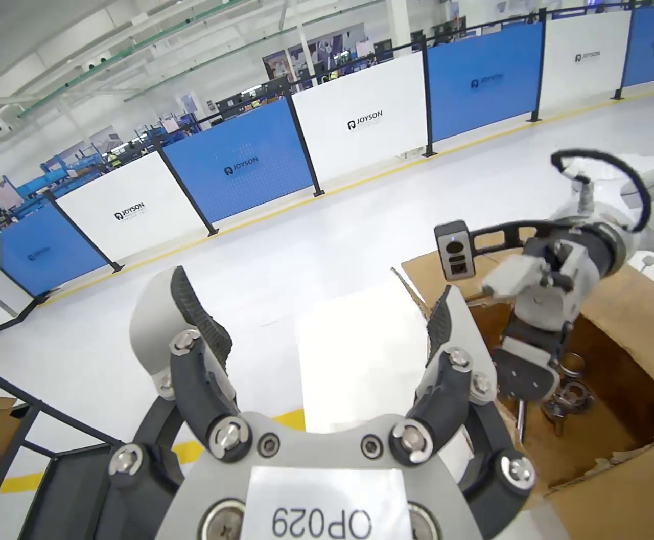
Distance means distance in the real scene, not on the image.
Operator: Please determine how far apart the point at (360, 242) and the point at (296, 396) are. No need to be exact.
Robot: Looks like 4ft.
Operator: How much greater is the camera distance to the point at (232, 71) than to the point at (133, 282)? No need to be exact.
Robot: That's about 6ft.
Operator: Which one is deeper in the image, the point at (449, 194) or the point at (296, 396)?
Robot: The point at (449, 194) is further away.
